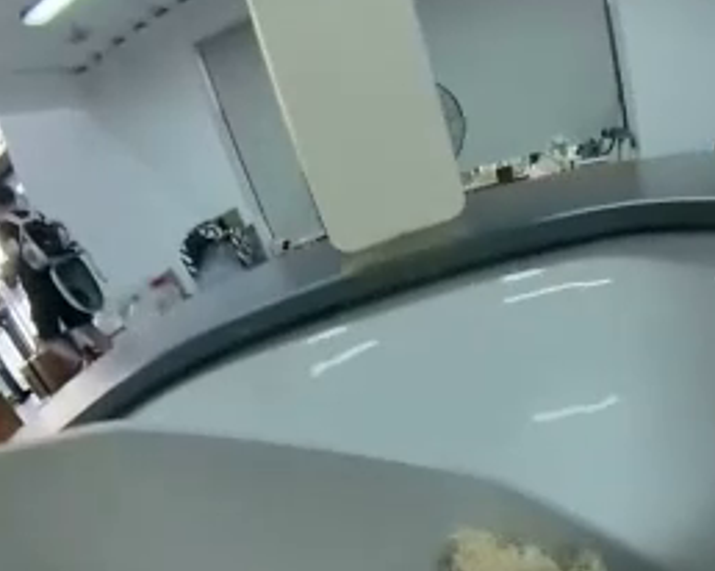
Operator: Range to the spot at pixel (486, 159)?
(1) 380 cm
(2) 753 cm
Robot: (1)
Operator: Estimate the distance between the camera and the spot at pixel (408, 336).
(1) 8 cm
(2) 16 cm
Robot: (2)
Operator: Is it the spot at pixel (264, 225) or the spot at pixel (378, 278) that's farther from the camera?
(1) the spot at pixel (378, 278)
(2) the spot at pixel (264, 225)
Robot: (2)
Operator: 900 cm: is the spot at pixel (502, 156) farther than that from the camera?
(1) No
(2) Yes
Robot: (1)
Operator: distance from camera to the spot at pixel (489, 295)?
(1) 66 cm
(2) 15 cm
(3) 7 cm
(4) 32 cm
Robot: (2)
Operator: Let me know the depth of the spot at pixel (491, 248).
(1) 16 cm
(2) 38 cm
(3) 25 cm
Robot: (1)
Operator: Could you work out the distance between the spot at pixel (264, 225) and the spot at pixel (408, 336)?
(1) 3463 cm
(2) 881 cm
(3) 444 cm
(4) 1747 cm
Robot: (3)
